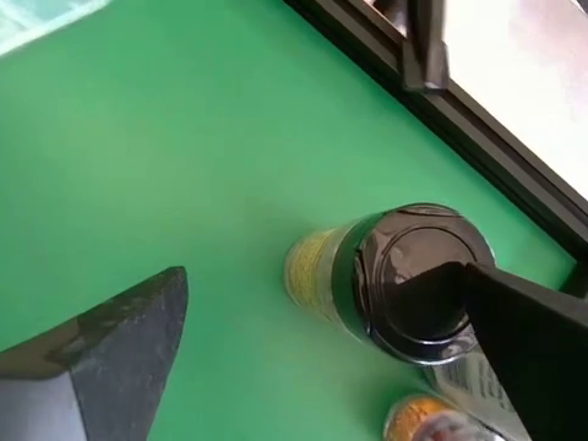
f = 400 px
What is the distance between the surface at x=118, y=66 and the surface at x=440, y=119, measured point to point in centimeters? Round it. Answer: 16
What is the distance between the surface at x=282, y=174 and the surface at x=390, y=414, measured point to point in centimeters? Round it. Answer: 13
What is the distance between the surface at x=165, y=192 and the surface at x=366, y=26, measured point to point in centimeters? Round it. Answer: 13
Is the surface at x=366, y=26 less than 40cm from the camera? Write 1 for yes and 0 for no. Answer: 1
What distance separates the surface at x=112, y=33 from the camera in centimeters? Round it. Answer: 18
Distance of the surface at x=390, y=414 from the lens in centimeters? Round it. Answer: 19
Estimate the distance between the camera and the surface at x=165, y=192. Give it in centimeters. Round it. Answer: 18
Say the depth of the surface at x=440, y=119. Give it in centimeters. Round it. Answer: 20
